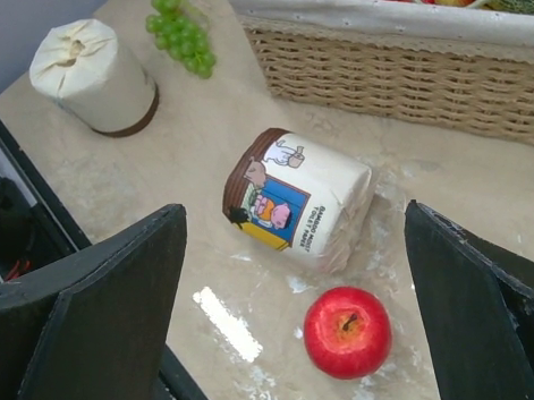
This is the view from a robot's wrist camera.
[request] The paper towel roll at (83, 69) — left of the gripper or not? True or false?
[reply] True.
[request] Would the paper towel roll at (83, 69) remain out ahead of the end effector after it moves 10 centimeters forward? True or false?
[reply] True.
[request] Is the cream-wrapped roll at (297, 196) positioned less than 30 centimeters from the arm's fingertips? True or false?
[reply] True.
